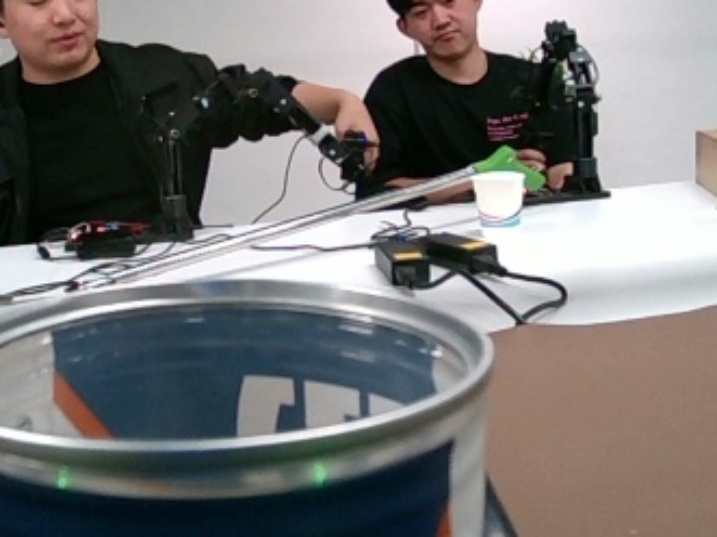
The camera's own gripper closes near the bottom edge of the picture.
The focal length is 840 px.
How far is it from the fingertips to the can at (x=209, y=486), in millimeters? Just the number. 76
